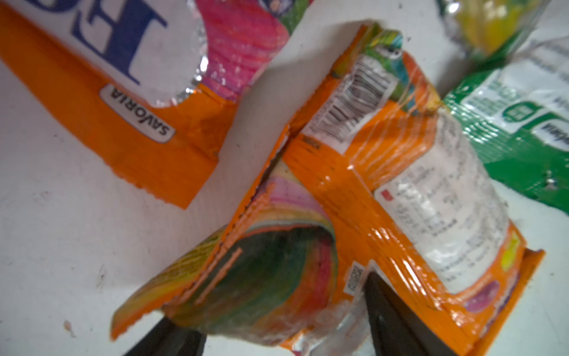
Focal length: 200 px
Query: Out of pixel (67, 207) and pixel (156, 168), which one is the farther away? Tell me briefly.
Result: Out of pixel (67, 207) and pixel (156, 168), the one further from the camera is pixel (67, 207).
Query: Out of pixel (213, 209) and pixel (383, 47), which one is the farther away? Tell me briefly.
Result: Out of pixel (213, 209) and pixel (383, 47), the one further from the camera is pixel (213, 209).
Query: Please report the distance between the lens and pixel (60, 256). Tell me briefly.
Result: The range from the camera to pixel (60, 256) is 9.5 cm.
